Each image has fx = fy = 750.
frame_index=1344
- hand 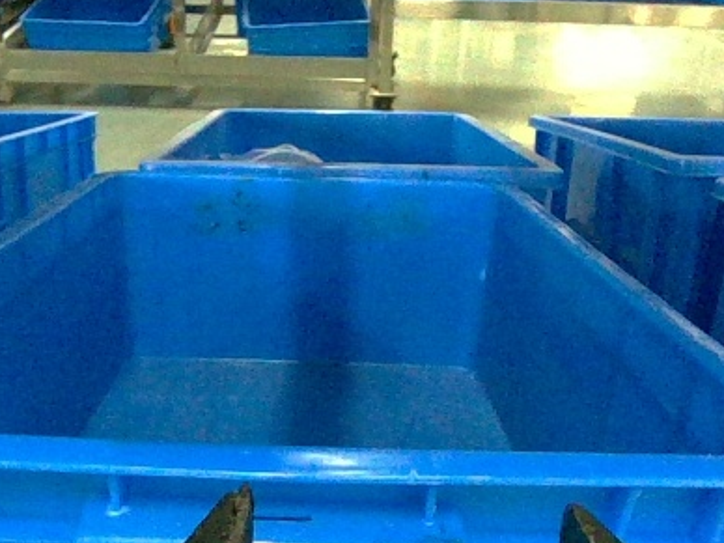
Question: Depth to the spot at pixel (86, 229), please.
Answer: 50.1 centimetres

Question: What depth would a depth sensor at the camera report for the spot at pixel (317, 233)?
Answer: 60.0 centimetres

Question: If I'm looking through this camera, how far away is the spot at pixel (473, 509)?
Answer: 19.7 centimetres

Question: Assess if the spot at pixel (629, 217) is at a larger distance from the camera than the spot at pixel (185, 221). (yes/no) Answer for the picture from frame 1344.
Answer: Yes

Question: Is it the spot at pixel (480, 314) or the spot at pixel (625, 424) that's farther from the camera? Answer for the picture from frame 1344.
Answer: The spot at pixel (480, 314)

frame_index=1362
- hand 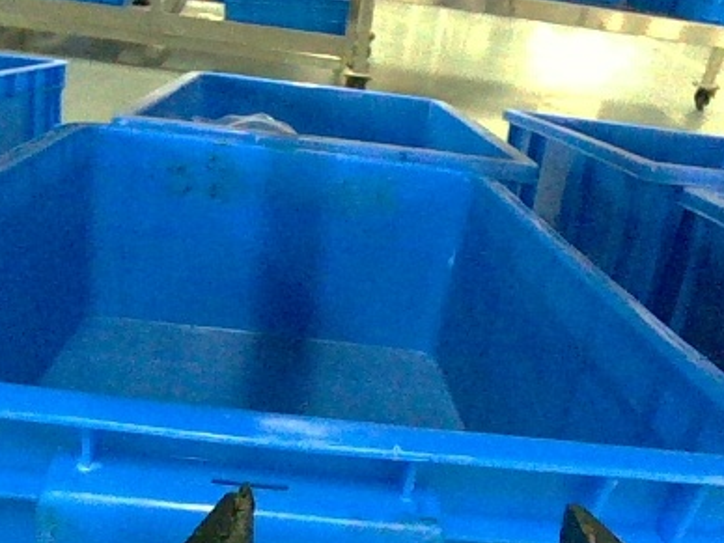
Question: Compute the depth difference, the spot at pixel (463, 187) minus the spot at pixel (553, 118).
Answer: -46.0 centimetres

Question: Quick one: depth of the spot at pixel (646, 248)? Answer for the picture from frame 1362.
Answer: 69.4 centimetres

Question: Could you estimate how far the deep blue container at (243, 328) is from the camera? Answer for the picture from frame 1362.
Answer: 61.5 centimetres

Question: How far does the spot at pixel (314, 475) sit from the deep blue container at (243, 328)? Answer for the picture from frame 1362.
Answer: 43.3 centimetres

